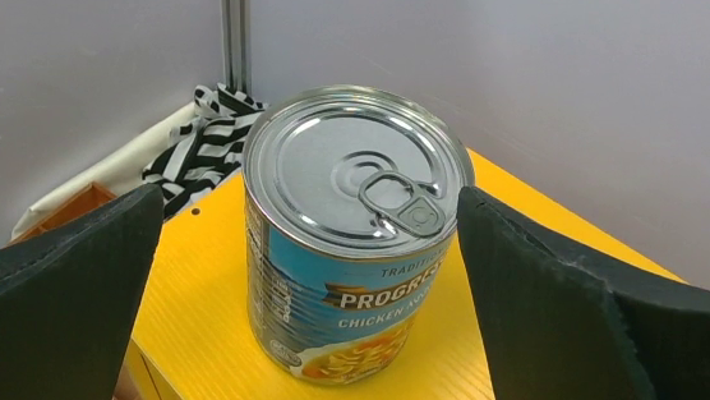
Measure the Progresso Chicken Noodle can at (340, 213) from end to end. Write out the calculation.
Real size ≈ 13.1 cm
Endpoints: (284, 367), (384, 93)
Apparent size = √((384 − 284)² + (367 − 93)²) = 292 px
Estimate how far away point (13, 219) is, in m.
0.65
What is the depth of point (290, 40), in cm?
69.9
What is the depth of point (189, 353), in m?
0.23
